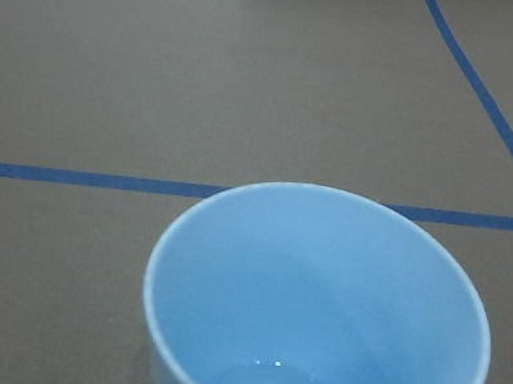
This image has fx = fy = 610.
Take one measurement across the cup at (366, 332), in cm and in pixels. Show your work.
Real size ≈ 7.2 cm
Opposite edges: (150, 332), (488, 332)
Size in pixels = 488 − 150 = 338 px
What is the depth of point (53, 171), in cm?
29.2
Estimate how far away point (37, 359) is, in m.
0.207
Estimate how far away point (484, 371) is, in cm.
12.2
